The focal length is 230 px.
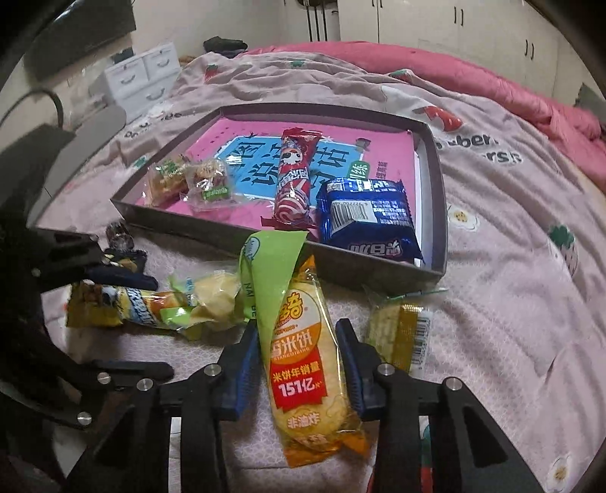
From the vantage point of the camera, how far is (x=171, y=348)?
0.415 ft

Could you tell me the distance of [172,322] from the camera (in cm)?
12.0

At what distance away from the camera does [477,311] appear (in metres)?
0.108

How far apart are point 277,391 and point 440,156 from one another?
0.920 ft

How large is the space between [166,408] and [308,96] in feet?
1.402

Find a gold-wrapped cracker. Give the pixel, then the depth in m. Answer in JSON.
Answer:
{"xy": [402, 330], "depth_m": 0.103}

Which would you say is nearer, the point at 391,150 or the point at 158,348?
the point at 158,348

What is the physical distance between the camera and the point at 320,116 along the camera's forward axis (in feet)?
0.864

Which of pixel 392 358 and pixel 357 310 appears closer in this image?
pixel 392 358

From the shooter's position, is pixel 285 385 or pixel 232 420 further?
pixel 285 385

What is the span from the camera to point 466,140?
0.216 metres

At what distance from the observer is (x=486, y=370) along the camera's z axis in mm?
88

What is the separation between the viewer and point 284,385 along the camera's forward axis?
0.286 feet

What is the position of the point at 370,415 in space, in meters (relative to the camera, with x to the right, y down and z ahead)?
(0.024, 0.050, 0.064)

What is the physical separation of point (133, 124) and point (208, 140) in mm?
380

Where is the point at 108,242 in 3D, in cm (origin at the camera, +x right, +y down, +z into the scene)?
(-18.5, -2.2, 16.7)

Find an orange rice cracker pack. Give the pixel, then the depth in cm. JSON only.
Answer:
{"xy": [303, 364], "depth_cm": 9.0}

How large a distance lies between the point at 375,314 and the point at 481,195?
181mm

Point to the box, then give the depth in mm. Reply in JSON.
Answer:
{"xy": [212, 228], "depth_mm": 146}

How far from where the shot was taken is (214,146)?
261mm

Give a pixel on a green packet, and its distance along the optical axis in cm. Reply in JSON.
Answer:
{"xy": [273, 262], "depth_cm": 11.0}
